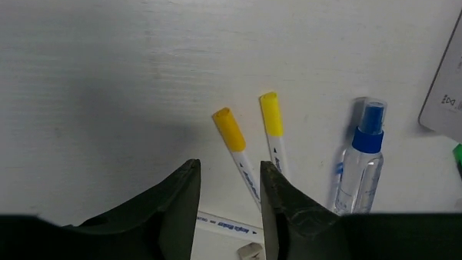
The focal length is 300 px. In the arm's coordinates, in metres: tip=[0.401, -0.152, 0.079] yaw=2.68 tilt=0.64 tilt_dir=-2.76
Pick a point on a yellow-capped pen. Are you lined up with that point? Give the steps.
Yellow-capped pen: at (269, 101)
Spot straight below the gripper: (193, 125)
Offset right in the picture ≈ 0.053 m
Offset up in the picture ≈ 0.010 m
Picture right, in the arm's axes = (cos(yaw), sin(yaw)) = (cos(2.68), sin(2.68)) = (-0.895, 0.445)
Picture up, in the arm's axes = (-sin(yaw), cos(yaw)) = (-0.445, -0.895)
Move = offset right × picture right + offset up × picture up = 0.053 × (-0.895, 0.445) + 0.010 × (-0.445, -0.895) = (-0.052, 0.015) m
New position = tip + move = (0.401, -0.152) + (-0.052, 0.015) = (0.349, -0.137) m
Length of the move = √((-0.052)² + 0.015²) = 0.054 m
Lined up (within 0.02 m)? 0.054 ≥ 0.02, so no
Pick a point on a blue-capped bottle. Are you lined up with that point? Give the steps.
Blue-capped bottle: at (363, 158)
Spot straight below the gripper: (193, 125)
Offset right in the picture ≈ 0.135 m
Offset up in the picture ≈ -0.046 m
Picture right, in the arm's axes = (cos(yaw), sin(yaw)) = (cos(2.68), sin(2.68)) = (-0.895, 0.445)
Picture up, in the arm's axes = (-sin(yaw), cos(yaw)) = (-0.445, -0.895)
Move = offset right × picture right + offset up × picture up = 0.135 × (-0.895, 0.445) + (-0.046) × (-0.445, -0.895) = (-0.100, 0.101) m
New position = tip + move = (0.401, -0.152) + (-0.100, 0.101) = (0.301, -0.051) m
Length of the move = √((-0.100)² + 0.101²) = 0.142 m
Lined up (within 0.02 m)? 0.142 ≥ 0.02, so no
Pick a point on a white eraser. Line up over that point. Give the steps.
White eraser: at (251, 253)
Spot straight below the gripper: (193, 125)
Offset right in the picture ≈ 0.043 m
Offset up in the picture ≈ -0.131 m
Picture right, in the arm's axes = (cos(yaw), sin(yaw)) = (cos(2.68), sin(2.68)) = (-0.895, 0.445)
Picture up, in the arm's axes = (-sin(yaw), cos(yaw)) = (-0.445, -0.895)
Move = offset right × picture right + offset up × picture up = 0.043 × (-0.895, 0.445) + (-0.131) × (-0.445, -0.895) = (0.020, 0.136) m
New position = tip + move = (0.401, -0.152) + (0.020, 0.136) = (0.421, -0.016) m
Length of the move = √(0.020² + 0.136²) = 0.137 m
Lined up before moving (within 0.02 m)? 0.137 ≥ 0.02, so no
